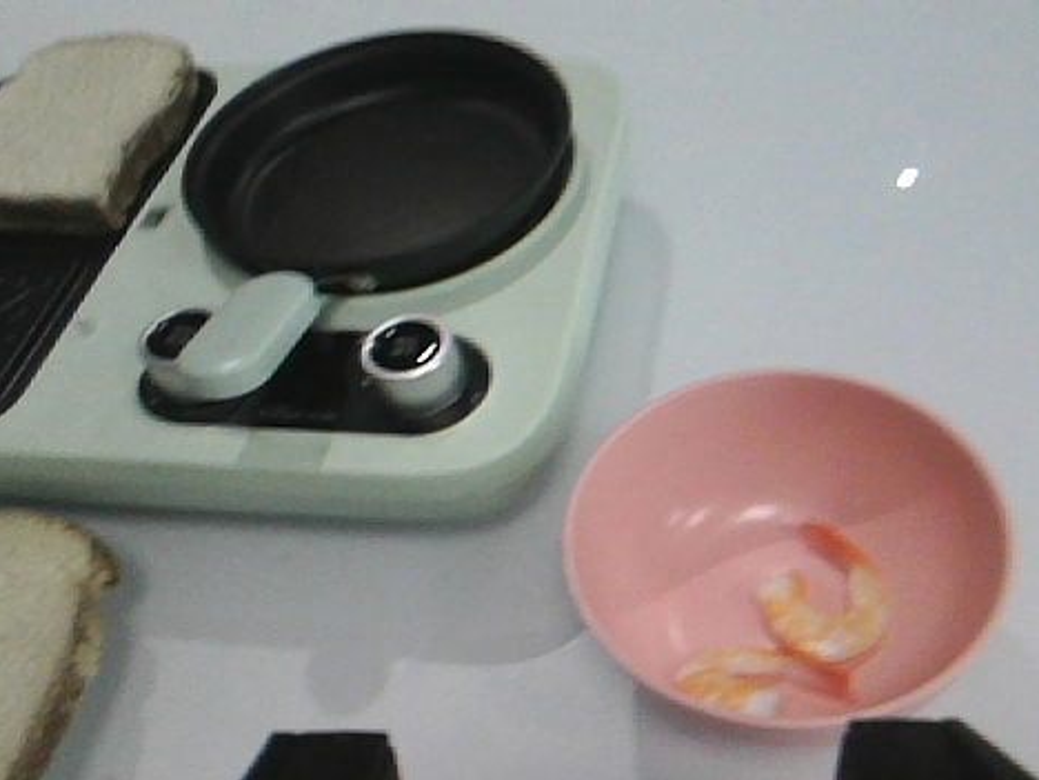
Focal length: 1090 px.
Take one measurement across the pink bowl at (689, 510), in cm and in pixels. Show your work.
Actual span ≈ 13.0 cm
Edge pixels: (565, 550), (1011, 550)
Apparent span = 1011 − 565 = 446 px
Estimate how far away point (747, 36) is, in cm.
60.0
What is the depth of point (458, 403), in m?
0.377
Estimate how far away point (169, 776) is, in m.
0.377
